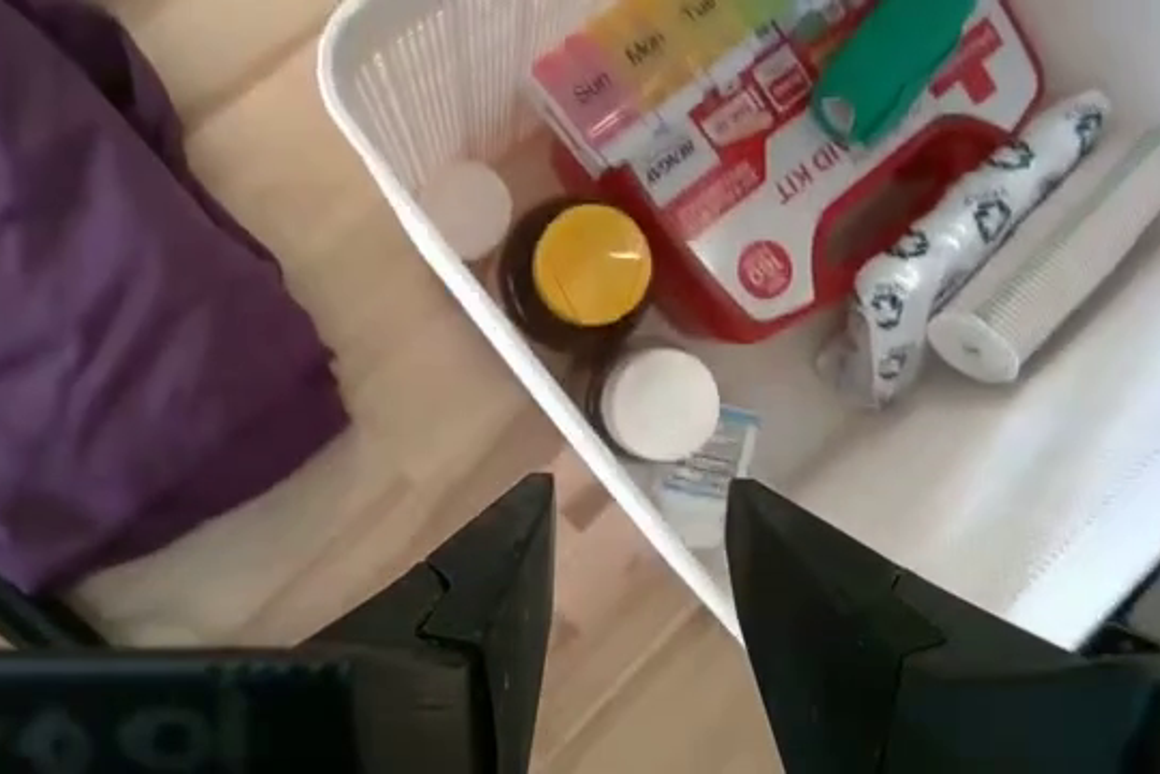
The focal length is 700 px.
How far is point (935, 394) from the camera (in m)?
0.411
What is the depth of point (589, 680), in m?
0.427
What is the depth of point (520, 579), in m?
0.074
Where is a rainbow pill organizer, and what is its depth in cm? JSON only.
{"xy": [671, 89], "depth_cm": 31.6}
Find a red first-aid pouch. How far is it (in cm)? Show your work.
Pixel: (765, 205)
Edges: (763, 50), (871, 257)
Size in pixels = √((871 − 763)² + (257 − 50)²) = 233 px
Physical size ≈ 12.1 cm
Depth = focal length × physical size / size in pixels = 700 × 12.1 / 233 = 36.4 cm
